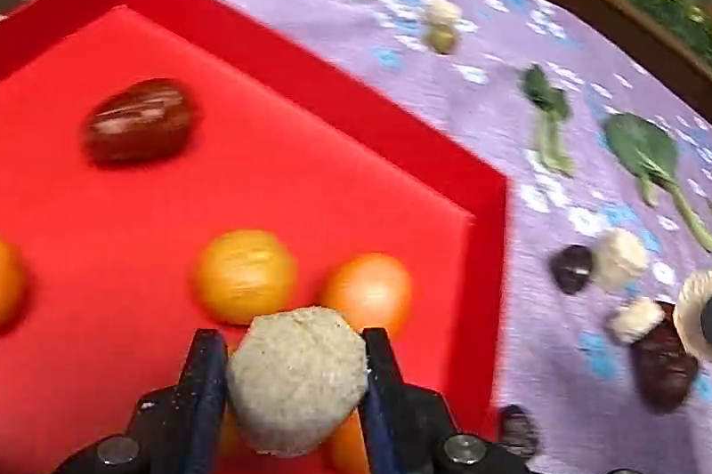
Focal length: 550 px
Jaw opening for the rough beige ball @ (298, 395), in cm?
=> 2.8 centimeters
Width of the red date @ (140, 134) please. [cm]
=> 3.1 centimeters
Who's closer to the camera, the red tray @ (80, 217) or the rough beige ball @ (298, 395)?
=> the rough beige ball
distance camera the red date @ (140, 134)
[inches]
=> 7.9 inches
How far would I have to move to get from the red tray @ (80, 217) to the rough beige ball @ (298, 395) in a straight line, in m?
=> 0.125 meters
